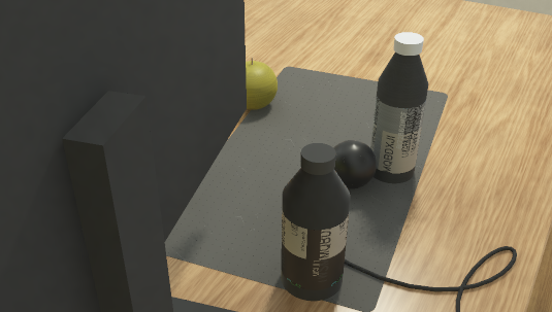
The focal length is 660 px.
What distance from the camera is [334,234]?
0.59m

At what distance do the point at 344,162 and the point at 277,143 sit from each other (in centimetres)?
13.6

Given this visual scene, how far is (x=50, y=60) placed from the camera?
33.9 cm

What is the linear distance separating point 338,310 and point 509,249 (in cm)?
19.9

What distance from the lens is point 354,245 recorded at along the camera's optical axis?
699 millimetres

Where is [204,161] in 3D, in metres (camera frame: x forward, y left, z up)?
(0.604, 0.065, -0.005)

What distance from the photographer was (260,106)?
904 millimetres

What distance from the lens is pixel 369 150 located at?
756 mm

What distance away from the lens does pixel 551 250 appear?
2.01m

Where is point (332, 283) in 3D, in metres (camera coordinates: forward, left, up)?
(0.629, -0.054, -0.121)

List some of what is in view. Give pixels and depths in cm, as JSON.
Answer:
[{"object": "ball", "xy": [355, 163], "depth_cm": 74.2}, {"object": "bottle", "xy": [315, 227], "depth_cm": 58.0}]

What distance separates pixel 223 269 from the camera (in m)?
0.67

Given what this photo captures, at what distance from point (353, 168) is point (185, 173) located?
0.805 ft

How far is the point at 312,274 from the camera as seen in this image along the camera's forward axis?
614 millimetres
